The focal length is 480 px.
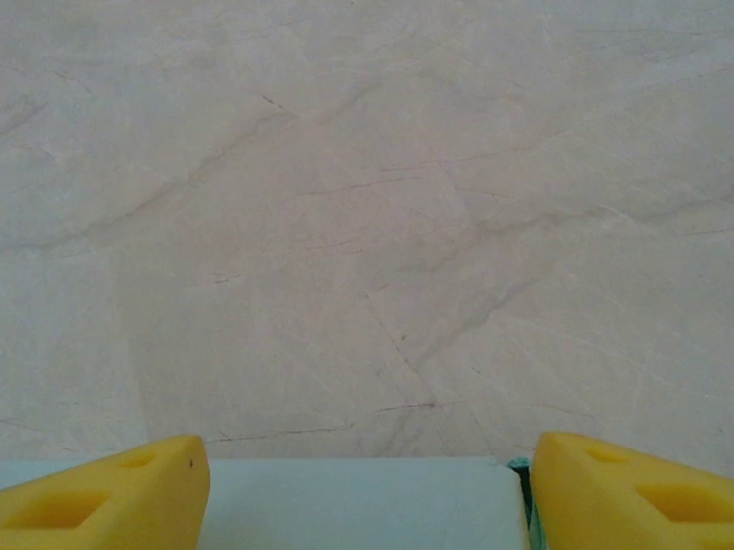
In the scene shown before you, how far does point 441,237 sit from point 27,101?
1.113ft

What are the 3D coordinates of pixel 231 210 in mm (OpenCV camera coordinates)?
(-75, -36, 265)

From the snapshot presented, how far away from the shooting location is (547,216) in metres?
0.213

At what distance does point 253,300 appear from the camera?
0.241 metres

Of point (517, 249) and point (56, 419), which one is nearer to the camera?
point (517, 249)

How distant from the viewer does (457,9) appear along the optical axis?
0.269 metres

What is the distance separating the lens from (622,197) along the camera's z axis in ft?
0.679

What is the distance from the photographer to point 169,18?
341mm

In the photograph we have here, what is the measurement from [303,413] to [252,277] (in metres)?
0.076

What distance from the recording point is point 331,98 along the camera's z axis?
0.272 meters

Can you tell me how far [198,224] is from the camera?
0.268 m

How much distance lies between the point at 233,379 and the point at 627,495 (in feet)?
0.633

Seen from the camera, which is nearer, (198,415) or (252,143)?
(198,415)

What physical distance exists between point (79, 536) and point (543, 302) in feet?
0.596

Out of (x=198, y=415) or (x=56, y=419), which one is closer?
(x=198, y=415)

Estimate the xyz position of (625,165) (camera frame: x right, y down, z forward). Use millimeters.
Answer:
(114, -48, 211)

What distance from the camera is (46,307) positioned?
280 mm

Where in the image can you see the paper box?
[345,503]
